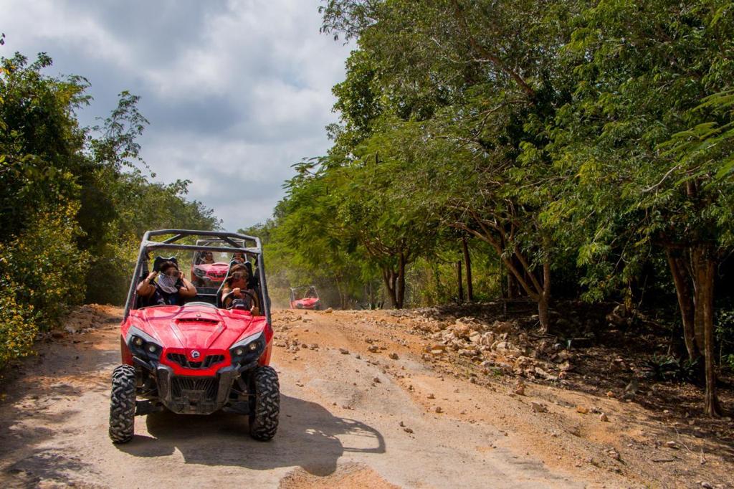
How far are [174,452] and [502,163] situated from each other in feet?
33.6

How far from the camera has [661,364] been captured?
14.9 meters

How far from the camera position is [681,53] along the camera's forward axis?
9.83 metres

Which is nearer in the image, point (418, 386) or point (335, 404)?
point (335, 404)

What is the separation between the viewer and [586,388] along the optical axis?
13.3m

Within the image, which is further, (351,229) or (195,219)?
(195,219)

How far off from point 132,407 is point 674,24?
29.6 feet

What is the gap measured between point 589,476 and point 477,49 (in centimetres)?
982

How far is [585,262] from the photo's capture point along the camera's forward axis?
9977mm

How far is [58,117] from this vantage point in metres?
13.4

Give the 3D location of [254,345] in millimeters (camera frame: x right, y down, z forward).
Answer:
(-1048, 940, 6172)

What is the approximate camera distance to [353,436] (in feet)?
23.1

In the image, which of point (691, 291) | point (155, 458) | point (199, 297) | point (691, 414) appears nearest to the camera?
point (155, 458)

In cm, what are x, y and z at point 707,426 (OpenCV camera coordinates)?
(594, 318, 1152)

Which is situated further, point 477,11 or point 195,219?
point 195,219

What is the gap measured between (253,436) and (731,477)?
6.56 metres

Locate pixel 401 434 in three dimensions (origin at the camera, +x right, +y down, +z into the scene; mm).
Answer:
(393, 2144, 7473)

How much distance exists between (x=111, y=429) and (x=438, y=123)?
1015 centimetres

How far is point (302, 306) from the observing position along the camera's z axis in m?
31.0

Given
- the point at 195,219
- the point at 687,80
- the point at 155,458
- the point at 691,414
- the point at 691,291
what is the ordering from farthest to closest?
the point at 195,219, the point at 691,291, the point at 691,414, the point at 687,80, the point at 155,458

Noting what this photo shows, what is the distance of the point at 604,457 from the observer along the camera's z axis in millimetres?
8094

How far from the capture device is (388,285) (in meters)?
26.4

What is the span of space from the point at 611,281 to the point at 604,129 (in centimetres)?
277
